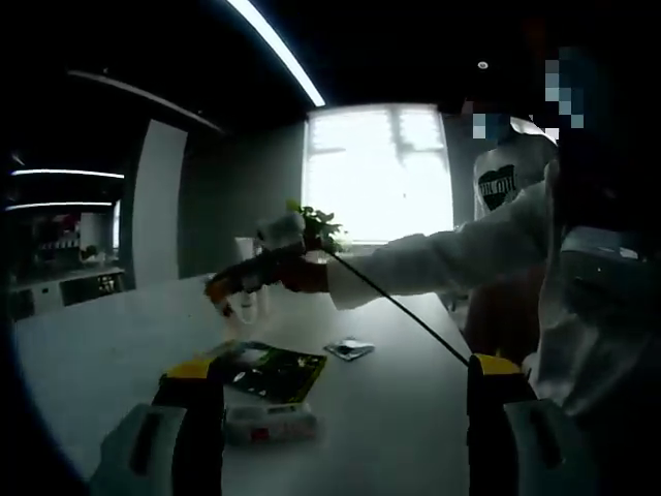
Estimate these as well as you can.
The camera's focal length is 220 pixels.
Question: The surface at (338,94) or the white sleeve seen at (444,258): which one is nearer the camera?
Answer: white sleeve seen at (444,258)

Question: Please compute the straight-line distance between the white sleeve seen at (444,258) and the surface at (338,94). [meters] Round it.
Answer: 3.1

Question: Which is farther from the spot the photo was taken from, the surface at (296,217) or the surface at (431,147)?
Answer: surface at (431,147)

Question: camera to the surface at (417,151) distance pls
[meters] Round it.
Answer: 2.3

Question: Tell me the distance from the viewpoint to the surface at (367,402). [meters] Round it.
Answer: 0.2

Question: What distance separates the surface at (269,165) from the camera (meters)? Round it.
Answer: 2.6

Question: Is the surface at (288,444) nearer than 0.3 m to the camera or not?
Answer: Yes.

